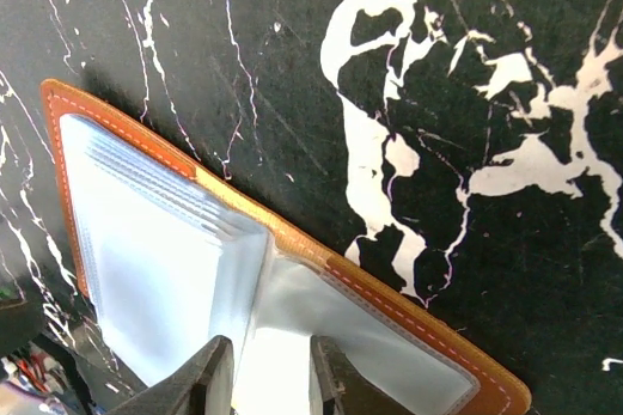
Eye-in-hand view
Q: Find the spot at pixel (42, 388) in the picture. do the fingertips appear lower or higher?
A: higher
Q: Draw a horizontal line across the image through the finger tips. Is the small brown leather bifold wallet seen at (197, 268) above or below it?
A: above
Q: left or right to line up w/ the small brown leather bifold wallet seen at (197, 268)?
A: left
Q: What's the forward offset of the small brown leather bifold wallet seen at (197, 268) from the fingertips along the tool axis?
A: around 1.4 centimetres
